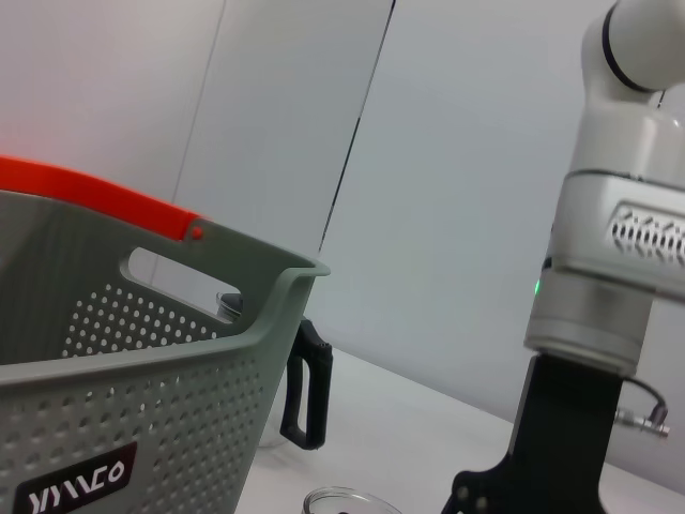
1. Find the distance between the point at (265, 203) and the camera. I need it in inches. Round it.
32
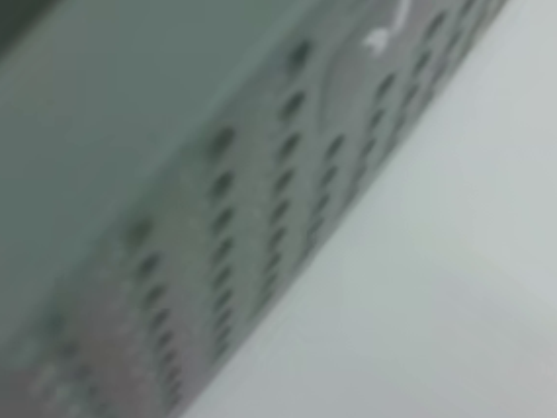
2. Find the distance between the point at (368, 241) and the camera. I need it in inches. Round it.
9
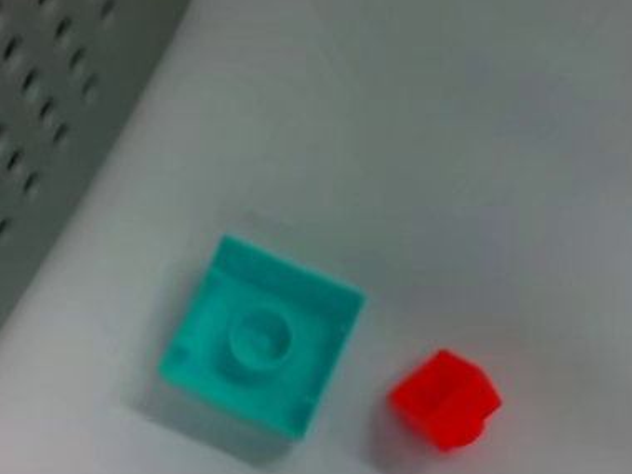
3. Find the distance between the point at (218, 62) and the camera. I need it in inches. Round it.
9
